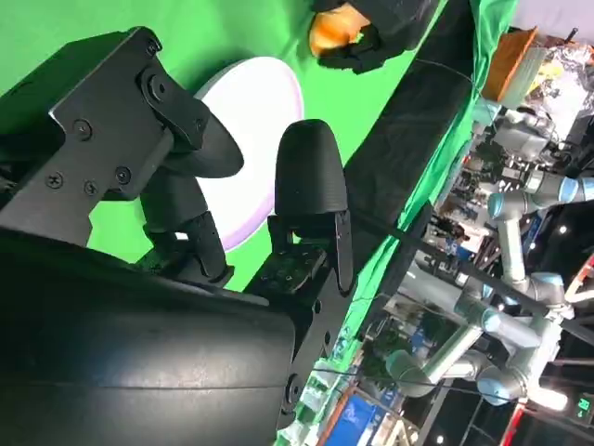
nearer of the spot at pixel (262, 208) and the spot at pixel (168, 194) = spot at pixel (168, 194)
the spot at pixel (214, 253) range from camera (inches) = 5.5
depth order the spot at pixel (174, 190) vs the spot at pixel (344, 50) - farther = spot at pixel (344, 50)
depth to the spot at pixel (264, 168) (inches) = 15.3
the spot at pixel (26, 59) depth from viewpoint (inches) = 6.9
